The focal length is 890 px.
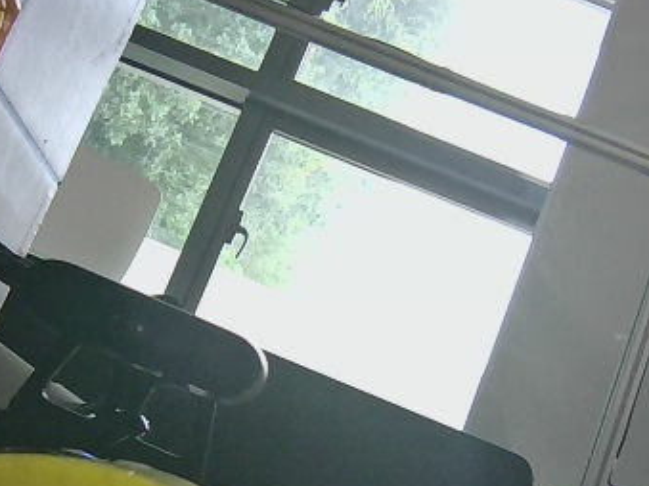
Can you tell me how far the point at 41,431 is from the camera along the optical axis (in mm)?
319

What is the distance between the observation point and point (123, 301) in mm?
313

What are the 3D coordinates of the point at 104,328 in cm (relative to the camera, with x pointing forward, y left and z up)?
(31.2, 7.8, -3.0)

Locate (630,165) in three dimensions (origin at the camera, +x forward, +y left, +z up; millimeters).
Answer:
(1438, -481, 120)

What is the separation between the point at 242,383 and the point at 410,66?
1.177 metres

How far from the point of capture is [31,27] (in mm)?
1047

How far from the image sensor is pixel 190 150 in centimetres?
293.6

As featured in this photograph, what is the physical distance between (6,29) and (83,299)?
0.609 m

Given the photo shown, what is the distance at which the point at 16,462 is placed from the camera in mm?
118

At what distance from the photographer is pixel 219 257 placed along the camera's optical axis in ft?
9.390

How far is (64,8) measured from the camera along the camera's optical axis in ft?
3.697

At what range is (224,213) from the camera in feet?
9.434

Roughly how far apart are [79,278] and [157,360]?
0.041m

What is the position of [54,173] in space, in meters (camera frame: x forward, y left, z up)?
(1.325, 0.404, 0.104)

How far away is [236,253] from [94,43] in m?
1.612

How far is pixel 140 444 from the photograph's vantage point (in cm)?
33.4
